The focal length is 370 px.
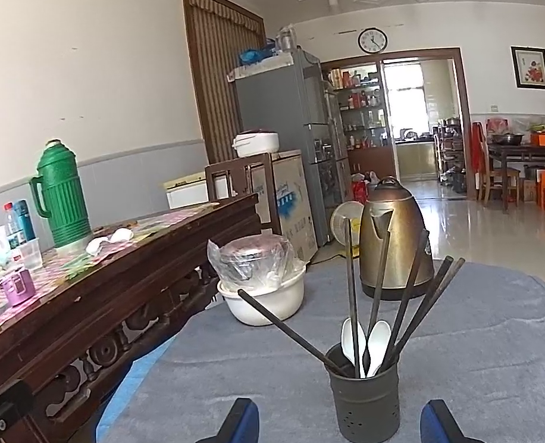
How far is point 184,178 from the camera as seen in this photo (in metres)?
2.058

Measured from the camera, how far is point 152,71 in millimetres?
2249

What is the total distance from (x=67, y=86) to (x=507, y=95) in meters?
4.476

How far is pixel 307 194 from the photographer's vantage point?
115.54 inches

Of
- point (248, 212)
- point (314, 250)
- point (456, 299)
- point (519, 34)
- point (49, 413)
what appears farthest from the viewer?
point (519, 34)

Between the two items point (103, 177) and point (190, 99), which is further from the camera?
point (190, 99)

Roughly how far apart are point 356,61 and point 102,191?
12.112 feet

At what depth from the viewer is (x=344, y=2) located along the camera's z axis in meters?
3.859

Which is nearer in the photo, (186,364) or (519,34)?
(186,364)

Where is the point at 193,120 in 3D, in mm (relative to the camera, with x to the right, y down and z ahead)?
(-607, -773, 2654)

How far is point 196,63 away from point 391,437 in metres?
2.944

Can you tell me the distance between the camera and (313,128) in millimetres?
3139

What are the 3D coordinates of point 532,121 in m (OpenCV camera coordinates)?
(3.075, -1.464, 3.622)

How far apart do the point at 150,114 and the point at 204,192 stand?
739 mm

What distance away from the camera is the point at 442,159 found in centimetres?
457.7

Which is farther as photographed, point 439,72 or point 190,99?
point 439,72

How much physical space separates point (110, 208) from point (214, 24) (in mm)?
2072

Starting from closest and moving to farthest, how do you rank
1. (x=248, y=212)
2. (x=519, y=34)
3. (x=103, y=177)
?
1. (x=248, y=212)
2. (x=103, y=177)
3. (x=519, y=34)

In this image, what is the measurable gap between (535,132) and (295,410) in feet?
13.928

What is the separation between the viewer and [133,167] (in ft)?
6.742

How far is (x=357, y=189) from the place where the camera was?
429.7 cm

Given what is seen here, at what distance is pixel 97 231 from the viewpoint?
138.9 centimetres

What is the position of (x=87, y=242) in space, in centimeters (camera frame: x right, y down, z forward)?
(-53.9, 3.2, 96.9)
